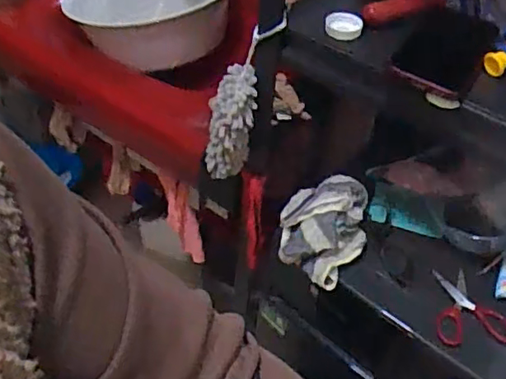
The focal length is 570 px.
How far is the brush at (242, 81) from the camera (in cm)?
67.6
